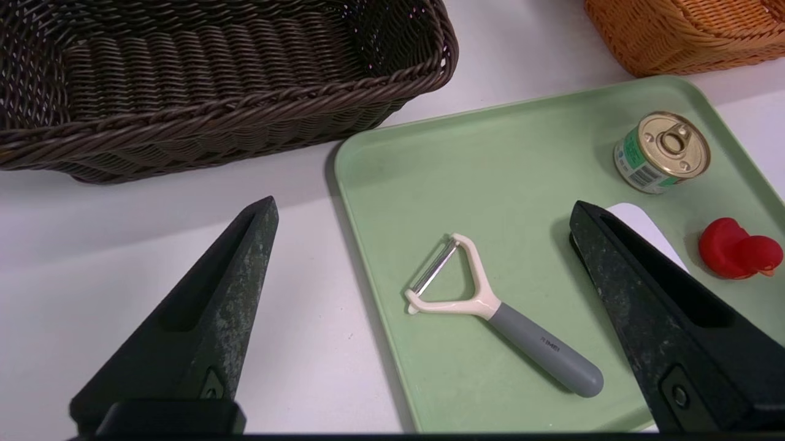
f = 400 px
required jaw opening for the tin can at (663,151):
74 mm.
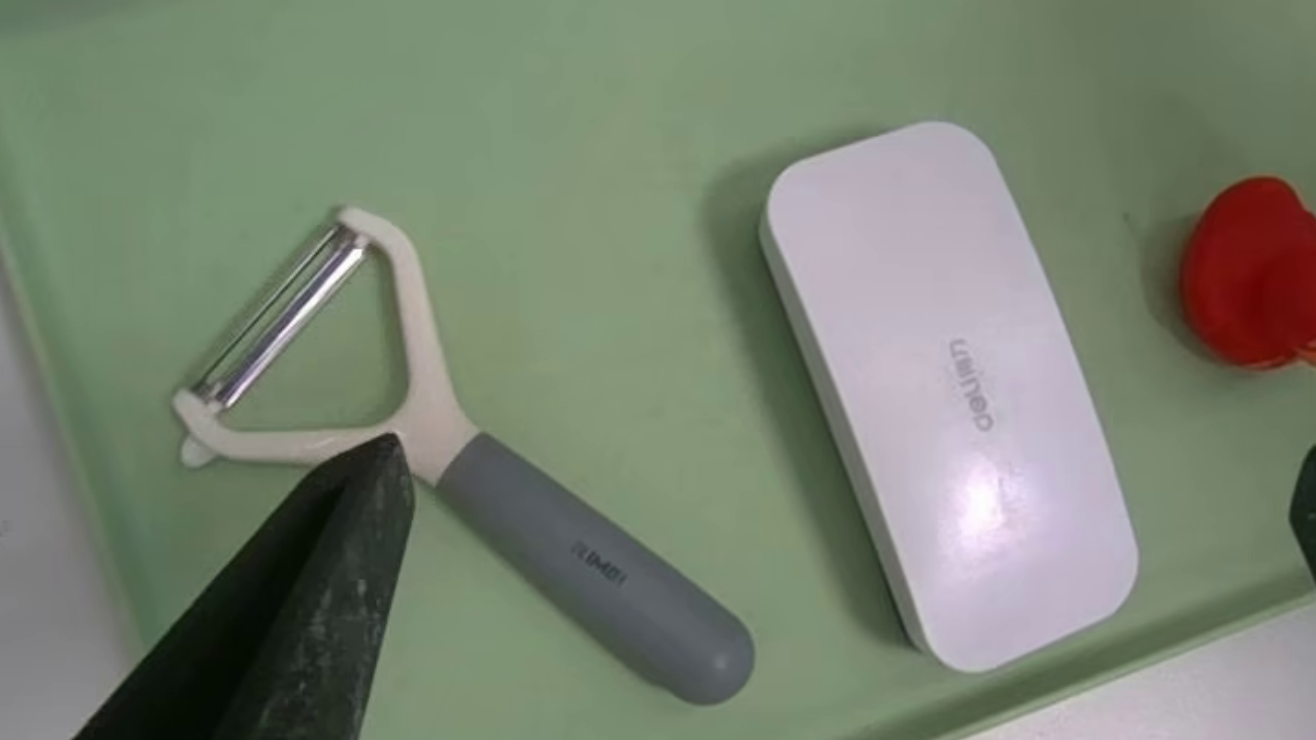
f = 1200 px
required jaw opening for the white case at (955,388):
62 mm.
